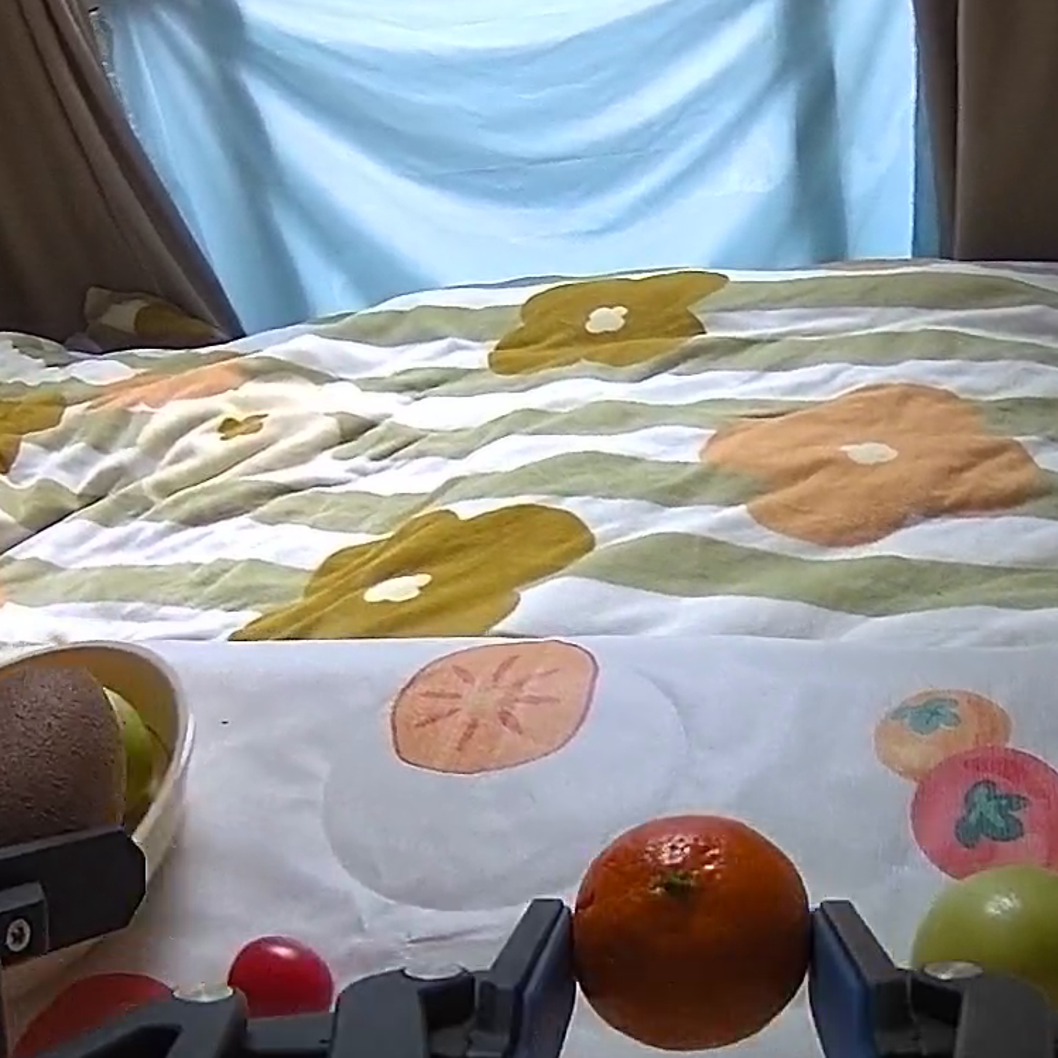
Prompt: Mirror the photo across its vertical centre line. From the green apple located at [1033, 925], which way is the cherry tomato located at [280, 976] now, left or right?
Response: right

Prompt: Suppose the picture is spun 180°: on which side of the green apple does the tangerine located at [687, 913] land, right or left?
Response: right

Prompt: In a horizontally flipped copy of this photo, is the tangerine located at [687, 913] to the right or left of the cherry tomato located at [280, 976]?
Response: left

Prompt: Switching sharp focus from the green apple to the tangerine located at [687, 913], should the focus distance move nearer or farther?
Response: nearer

